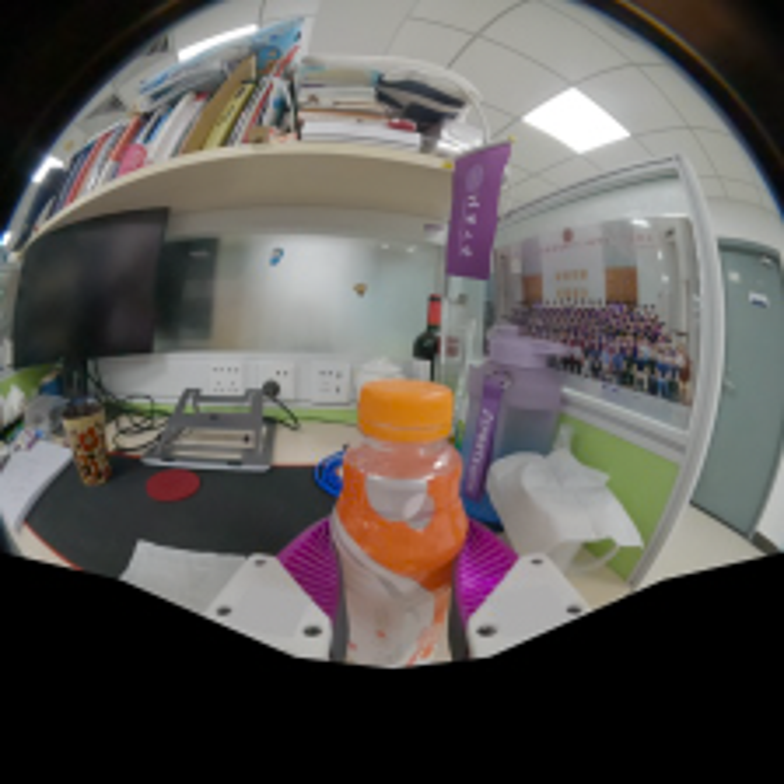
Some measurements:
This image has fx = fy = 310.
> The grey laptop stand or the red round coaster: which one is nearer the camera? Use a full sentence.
Comparing the grey laptop stand with the red round coaster, the nearer to the camera is the red round coaster.
